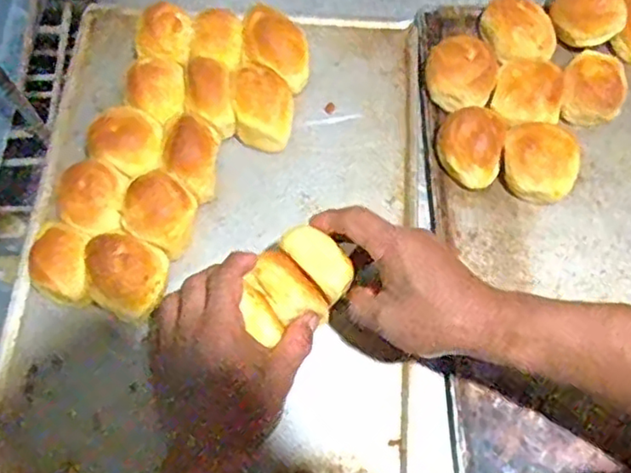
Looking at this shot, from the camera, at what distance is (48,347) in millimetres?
521

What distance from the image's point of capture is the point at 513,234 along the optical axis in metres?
0.563

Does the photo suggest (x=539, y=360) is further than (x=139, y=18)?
No

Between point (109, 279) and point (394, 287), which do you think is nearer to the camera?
point (394, 287)

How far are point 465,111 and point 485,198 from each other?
0.079m

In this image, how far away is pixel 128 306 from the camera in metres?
0.499

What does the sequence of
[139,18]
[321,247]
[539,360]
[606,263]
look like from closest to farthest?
[539,360], [321,247], [606,263], [139,18]

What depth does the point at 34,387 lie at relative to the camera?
509 mm

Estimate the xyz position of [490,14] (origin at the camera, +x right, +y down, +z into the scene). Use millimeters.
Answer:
(168, -214, 624)

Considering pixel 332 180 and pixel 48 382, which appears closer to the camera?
pixel 48 382

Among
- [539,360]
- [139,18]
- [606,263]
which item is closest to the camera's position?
[539,360]

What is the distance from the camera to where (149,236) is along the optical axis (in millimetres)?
520

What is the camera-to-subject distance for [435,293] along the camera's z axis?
1.405ft

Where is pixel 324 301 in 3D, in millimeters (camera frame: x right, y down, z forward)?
(7, 48, 481)

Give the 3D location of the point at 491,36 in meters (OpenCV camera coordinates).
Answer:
(0.167, -0.190, 0.615)

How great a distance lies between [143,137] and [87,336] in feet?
0.560

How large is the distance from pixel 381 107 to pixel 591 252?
22.5 centimetres

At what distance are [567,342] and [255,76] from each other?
0.336m

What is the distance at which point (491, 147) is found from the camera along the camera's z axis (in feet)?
1.823

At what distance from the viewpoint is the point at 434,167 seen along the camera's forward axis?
586mm

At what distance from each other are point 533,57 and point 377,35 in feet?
0.489

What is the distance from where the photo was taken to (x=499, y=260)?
0.552 meters

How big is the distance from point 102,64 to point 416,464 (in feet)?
1.482
